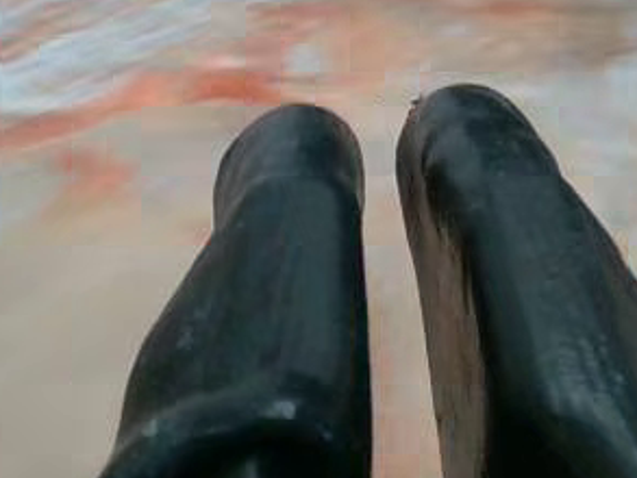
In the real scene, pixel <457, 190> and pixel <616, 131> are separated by 257 millimeters, point to point.
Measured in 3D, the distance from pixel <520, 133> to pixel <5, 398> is 202 millimeters.
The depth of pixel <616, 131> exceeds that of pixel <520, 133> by 226 millimeters.
